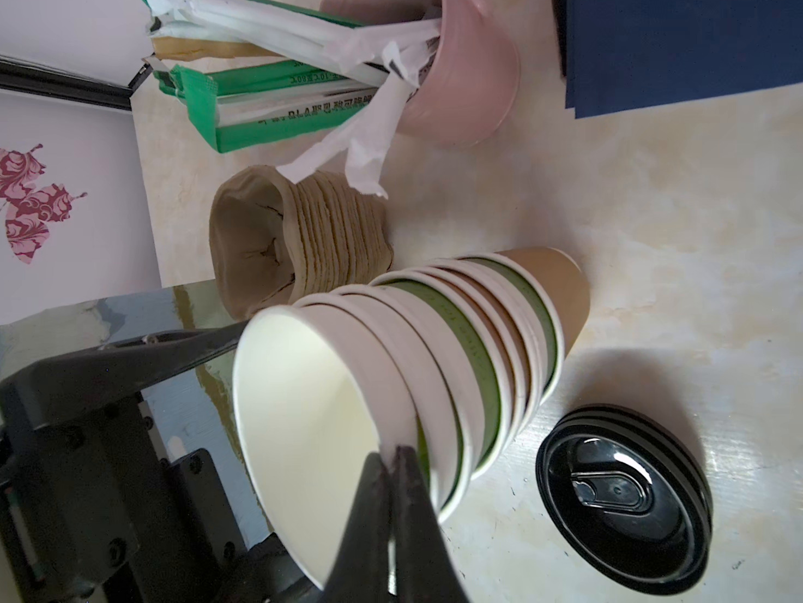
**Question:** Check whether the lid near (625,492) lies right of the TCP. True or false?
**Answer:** True

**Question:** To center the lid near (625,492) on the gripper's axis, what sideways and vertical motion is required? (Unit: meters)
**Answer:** Right: 0.144 m and down: 0.134 m

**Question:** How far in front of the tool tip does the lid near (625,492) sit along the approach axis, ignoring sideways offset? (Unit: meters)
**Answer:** Around 0.084 m

